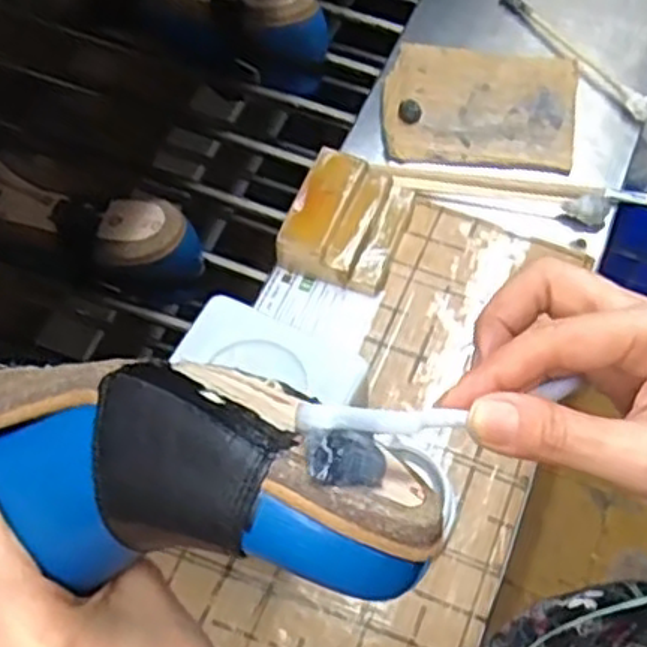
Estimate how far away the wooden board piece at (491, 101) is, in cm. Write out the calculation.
Edge pixels: (380, 101), (575, 116)
Actual size ≈ 17.1 cm
Size in the image = √((575 - 380)² + (116 - 101)²) = 196 px
Focal length ≈ 860 px
Depth = focal length × actual size / size in the image = 860 × 17.1 / 196 = 75.0 cm
